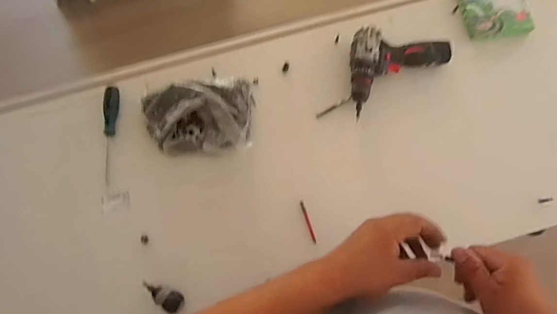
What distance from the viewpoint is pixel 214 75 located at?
31.55 inches

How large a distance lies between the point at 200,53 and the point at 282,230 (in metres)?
0.457

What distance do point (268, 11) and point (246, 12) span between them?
0.494 ft

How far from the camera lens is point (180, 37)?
229.6 cm

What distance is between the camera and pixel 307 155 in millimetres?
754

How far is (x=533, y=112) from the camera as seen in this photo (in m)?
0.745

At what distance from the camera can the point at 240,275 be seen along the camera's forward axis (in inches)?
27.23

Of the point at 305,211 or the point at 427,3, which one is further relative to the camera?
the point at 427,3

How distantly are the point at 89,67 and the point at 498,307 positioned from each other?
214.2 cm

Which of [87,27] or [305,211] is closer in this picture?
[305,211]

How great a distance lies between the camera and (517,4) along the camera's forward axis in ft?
2.708

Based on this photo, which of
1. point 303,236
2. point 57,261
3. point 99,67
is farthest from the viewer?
point 99,67

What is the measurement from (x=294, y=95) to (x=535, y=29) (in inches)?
22.31

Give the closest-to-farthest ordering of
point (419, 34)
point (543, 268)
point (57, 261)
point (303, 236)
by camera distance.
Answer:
point (303, 236), point (419, 34), point (57, 261), point (543, 268)

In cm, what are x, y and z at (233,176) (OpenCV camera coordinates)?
(-9.2, 3.9, 72.3)

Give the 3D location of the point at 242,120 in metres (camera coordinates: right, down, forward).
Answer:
(-0.075, -0.075, 0.738)

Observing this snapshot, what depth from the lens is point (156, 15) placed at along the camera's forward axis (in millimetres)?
2151

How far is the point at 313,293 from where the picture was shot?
1.394 ft

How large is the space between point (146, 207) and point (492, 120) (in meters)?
0.749

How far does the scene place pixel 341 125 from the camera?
763 millimetres

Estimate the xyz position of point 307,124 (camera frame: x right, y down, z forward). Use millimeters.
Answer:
(64, -70, 775)

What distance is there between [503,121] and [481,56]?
0.154 metres

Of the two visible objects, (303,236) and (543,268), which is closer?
(303,236)
